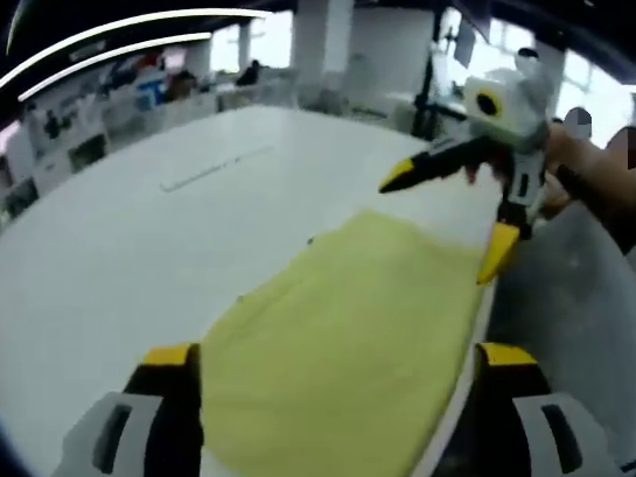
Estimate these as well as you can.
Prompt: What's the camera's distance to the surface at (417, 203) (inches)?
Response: 16.6in

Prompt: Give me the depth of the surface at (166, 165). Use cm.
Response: 53.6cm

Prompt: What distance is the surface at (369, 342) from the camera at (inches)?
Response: 8.5in

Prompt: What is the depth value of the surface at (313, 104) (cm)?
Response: 317.3cm

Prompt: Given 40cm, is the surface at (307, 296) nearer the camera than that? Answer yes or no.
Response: Yes

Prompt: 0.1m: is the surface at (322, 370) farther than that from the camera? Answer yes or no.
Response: Yes

